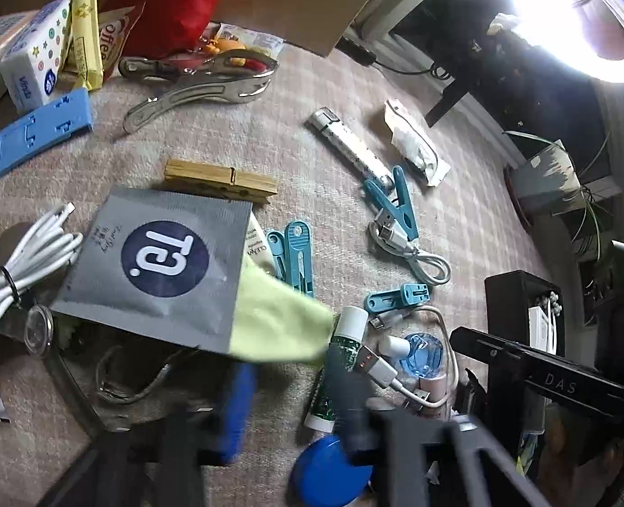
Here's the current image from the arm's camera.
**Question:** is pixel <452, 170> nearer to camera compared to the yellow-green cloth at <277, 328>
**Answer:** no

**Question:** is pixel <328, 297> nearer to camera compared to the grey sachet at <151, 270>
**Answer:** no

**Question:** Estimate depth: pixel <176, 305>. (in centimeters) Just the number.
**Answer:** 9.5

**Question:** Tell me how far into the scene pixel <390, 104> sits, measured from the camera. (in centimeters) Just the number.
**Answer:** 22.9

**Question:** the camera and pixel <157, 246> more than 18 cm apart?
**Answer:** no

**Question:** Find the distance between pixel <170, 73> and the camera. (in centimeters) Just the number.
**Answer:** 13.6

